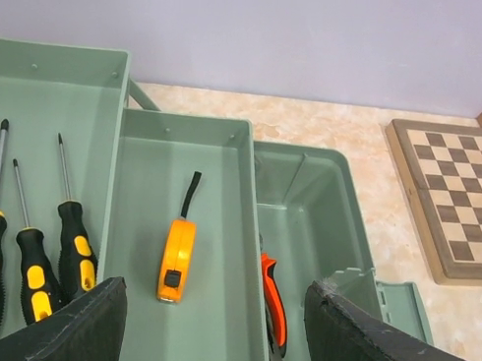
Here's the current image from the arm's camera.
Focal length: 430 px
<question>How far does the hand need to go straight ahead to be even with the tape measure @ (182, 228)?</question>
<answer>0.143 m</answer>
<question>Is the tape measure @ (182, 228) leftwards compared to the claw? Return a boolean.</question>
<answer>true</answer>
